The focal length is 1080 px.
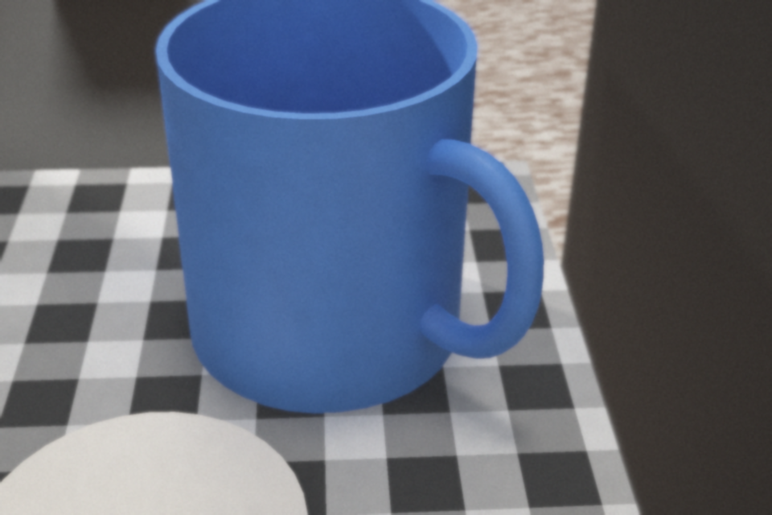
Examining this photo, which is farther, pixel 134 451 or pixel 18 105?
pixel 18 105

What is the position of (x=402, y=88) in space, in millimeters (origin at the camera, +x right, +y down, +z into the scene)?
(5, -56, 355)

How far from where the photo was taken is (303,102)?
36.7 cm

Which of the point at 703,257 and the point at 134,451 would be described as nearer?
the point at 134,451

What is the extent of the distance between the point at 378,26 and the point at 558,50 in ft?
6.825

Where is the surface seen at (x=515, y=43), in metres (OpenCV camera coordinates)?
(0.284, -0.469, 2.382)

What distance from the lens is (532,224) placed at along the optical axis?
283 mm

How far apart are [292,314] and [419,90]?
0.294 ft

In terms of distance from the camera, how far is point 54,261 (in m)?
0.393

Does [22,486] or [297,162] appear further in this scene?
[22,486]

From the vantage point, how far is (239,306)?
1.033 ft

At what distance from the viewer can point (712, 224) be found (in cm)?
80.6

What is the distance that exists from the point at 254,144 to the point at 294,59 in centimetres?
8.6

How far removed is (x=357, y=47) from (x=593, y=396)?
0.136m

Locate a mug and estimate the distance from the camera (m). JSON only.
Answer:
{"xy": [334, 198], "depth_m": 0.286}

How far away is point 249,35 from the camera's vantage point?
0.345 meters

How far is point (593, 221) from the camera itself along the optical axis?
106.1cm

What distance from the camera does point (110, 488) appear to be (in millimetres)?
301
